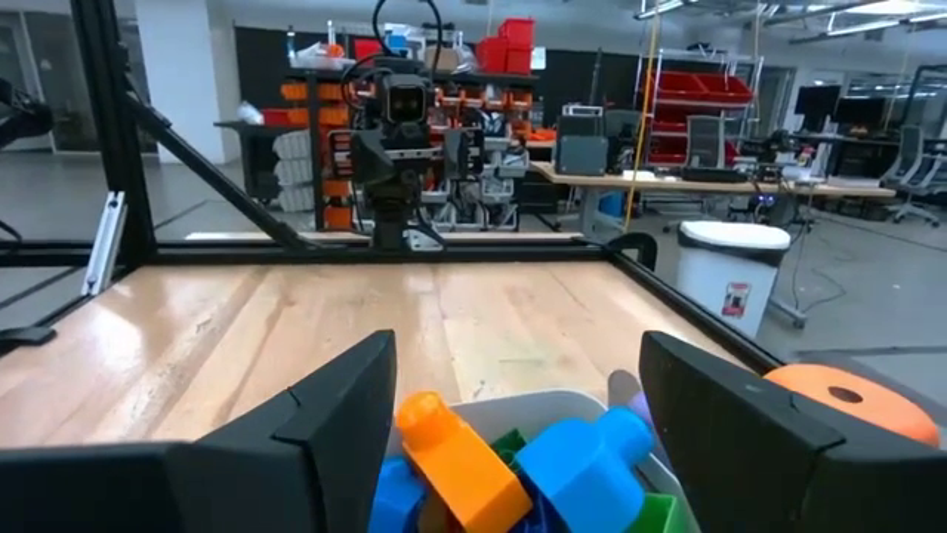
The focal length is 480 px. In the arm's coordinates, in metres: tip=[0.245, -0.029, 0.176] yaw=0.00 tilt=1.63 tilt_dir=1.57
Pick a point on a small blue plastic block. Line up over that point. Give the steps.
Small blue plastic block: pixel (577, 461)
Where the gripper would land: below the picture
Gap right in the picture ≈ 0.036 m
Gap up in the picture ≈ 0.072 m
Picture right, in the arm's axes = (cos(yaw), sin(yaw)) = (cos(0.00), sin(0.00)) = (1.000, 0.000)
Picture up, in the arm's axes = (-sin(yaw), cos(yaw)) = (0.000, 1.000)
Move = gap right × picture right + gap up × picture up = 0.036 × (1.000, 0.000) + 0.072 × (0.000, 1.000) = (0.036, 0.072) m
New position = tip + move = (0.245, -0.029) + (0.036, 0.072) = (0.281, 0.043) m
Distance to move = √(0.036² + 0.072²) = 0.080 m
Already lined up (within 0.02 m)? 0.080 ≥ 0.02, so no
